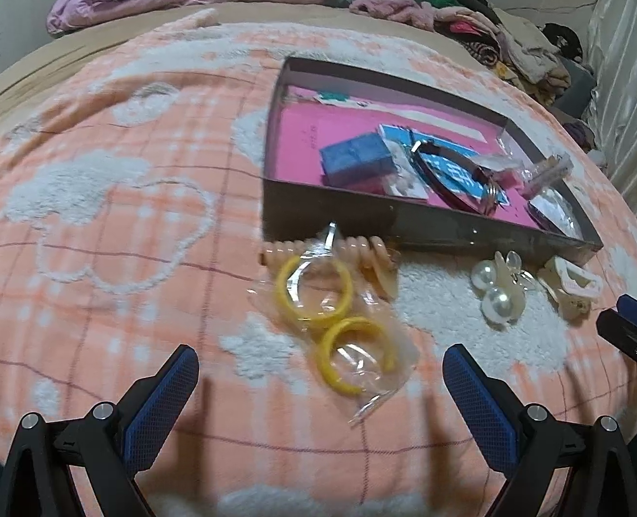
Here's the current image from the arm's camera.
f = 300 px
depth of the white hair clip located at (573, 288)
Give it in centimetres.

About 17.4 centimetres.

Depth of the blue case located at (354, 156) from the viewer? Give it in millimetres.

Looks like 174 millimetres.

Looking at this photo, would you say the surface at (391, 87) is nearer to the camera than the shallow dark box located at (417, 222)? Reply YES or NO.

NO

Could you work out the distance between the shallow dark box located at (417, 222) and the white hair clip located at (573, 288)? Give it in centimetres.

approx 15.5 centimetres

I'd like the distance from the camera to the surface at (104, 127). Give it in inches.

About 8.6 inches from the camera.

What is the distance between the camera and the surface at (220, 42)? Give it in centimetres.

40.5 centimetres.

